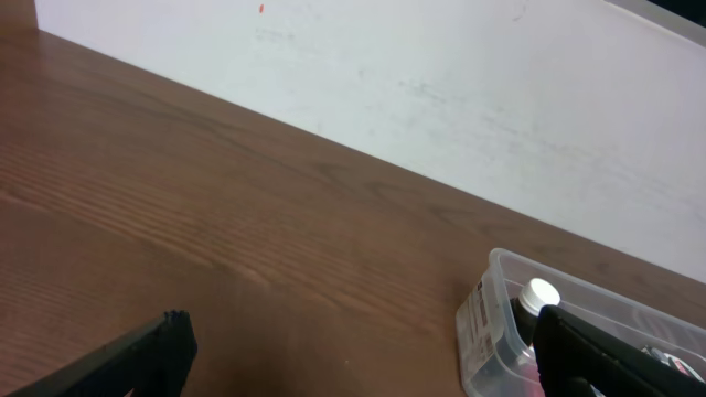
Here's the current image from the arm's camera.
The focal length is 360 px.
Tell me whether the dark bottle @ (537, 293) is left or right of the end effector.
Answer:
right
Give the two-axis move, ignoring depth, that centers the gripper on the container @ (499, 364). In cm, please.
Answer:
12.1 right, then 18.5 down
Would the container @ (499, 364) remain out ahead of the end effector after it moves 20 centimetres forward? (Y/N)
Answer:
N
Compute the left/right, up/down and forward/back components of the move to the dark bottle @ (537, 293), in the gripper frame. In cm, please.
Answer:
16.0 right, then 14.2 down, then 17.5 forward
